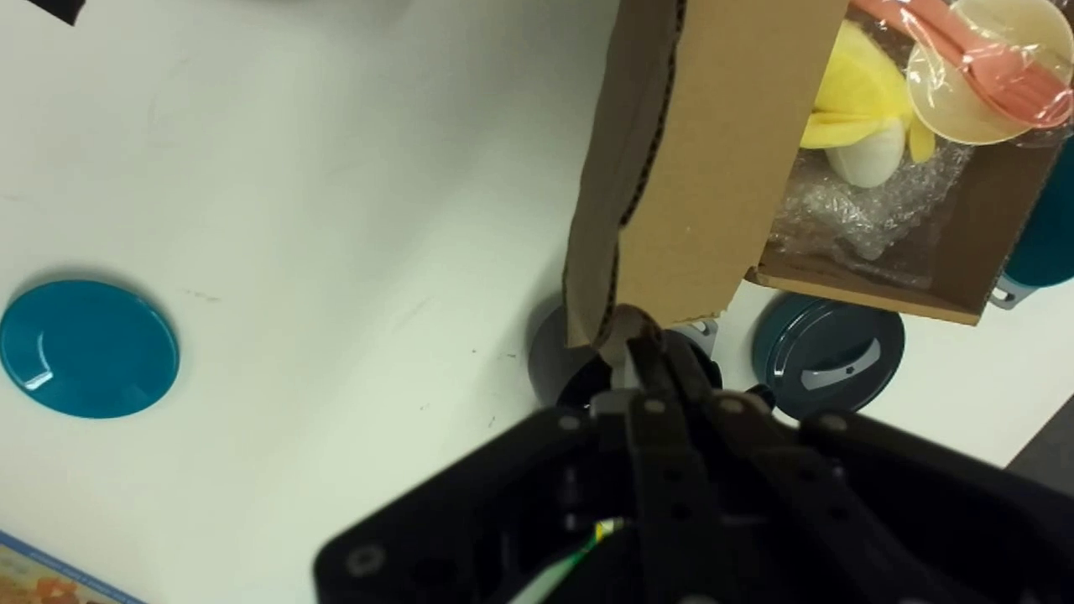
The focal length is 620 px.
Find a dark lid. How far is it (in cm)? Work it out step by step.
Location: (826, 356)
Opposite edges: (752, 348), (895, 374)
Apparent span = sqrt((895 - 752)^2 + (374 - 348)^2) = 145 px
Physical span: about 11.5 cm
Distance = focal length * physical span / apparent span = 620 * 11.5 / 145 = 49.2 cm
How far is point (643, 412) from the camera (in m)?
0.125
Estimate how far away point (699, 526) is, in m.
0.086
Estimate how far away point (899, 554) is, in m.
0.078
